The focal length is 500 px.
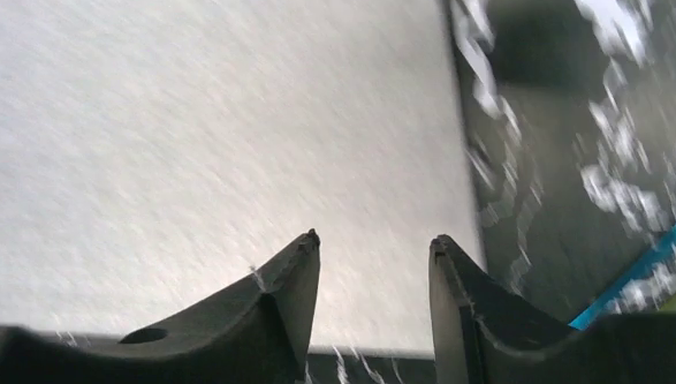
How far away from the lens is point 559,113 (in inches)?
7.72

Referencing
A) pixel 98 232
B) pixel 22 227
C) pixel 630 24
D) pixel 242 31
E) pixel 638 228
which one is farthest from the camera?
pixel 22 227

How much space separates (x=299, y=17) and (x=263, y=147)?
7.1 centimetres

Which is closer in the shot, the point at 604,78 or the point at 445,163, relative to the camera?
the point at 604,78

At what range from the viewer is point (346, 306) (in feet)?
0.96

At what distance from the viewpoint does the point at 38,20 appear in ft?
0.94

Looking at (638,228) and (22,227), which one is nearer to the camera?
(638,228)

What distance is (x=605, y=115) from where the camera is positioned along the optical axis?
18.9 cm

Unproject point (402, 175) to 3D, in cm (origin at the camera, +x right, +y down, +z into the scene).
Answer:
(3.2, -0.8, 23.9)

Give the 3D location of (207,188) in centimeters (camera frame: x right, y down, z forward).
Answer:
(-7.3, -0.2, 29.4)

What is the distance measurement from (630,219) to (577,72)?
0.07 meters

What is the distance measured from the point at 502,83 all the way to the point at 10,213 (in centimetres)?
35.5

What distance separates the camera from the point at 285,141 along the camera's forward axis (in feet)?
0.84

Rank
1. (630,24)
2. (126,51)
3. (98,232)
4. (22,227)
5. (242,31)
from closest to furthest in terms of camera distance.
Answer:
(630,24)
(242,31)
(126,51)
(98,232)
(22,227)

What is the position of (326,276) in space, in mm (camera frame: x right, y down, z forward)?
(-6, 48, 289)

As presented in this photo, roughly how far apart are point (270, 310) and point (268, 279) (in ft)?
0.05

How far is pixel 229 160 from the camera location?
27.8cm

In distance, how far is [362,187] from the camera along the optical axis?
252 mm

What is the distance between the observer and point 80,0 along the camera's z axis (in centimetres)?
26.9

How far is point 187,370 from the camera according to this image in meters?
0.06

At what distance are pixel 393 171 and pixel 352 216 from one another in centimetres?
3.6

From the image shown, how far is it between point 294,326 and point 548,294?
17.0cm

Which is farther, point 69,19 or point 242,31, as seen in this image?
point 69,19
